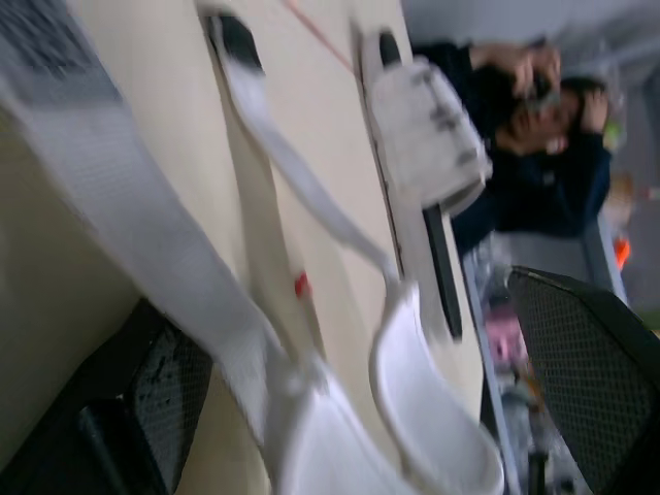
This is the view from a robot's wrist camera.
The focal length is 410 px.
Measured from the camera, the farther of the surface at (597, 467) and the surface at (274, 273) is the surface at (274, 273).
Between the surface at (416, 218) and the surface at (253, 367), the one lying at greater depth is the surface at (416, 218).
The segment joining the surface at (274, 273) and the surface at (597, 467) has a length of 87mm.
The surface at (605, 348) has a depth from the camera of 65mm.
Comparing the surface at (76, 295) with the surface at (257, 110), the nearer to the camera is the surface at (76, 295).
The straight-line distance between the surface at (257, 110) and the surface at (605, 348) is 110mm.
